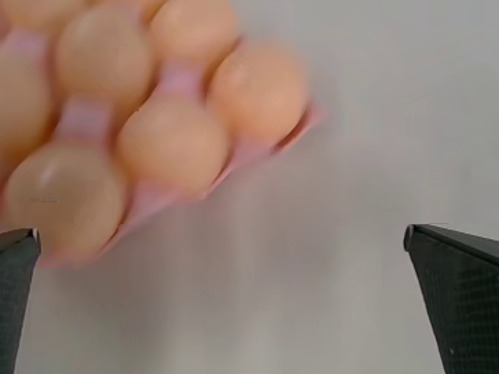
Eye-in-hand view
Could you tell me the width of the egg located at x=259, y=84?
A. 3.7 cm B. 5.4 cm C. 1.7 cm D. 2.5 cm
A
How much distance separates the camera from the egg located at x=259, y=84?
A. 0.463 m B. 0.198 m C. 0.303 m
B
